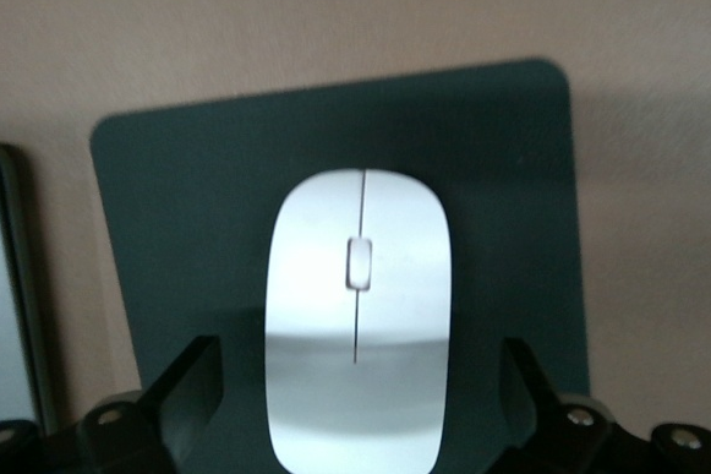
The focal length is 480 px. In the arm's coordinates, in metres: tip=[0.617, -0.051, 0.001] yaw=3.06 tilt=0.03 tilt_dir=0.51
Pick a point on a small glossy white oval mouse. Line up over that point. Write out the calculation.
Small glossy white oval mouse: at (357, 314)
Where the gripper would land: (360, 364)
Offset right in the picture ≈ 0.001 m
Offset up in the picture ≈ 0.023 m
Picture right, in the arm's axes = (cos(yaw), sin(yaw)) = (cos(3.06), sin(3.06)) = (-0.997, 0.082)
Picture up, in the arm's axes = (-sin(yaw), cos(yaw)) = (-0.082, -0.997)
Move = offset right × picture right + offset up × picture up = 0.001 × (-0.997, 0.082) + 0.023 × (-0.082, -0.997) = (-0.003, -0.023) m
Target = tip + move = (0.617, -0.051) + (-0.003, -0.023) = (0.614, -0.074) m
Distance to move = √((-0.003)² + (-0.023)²) = 0.023 m
Lined up before moving (within 0.02 m)? 0.023 ≥ 0.02, so no
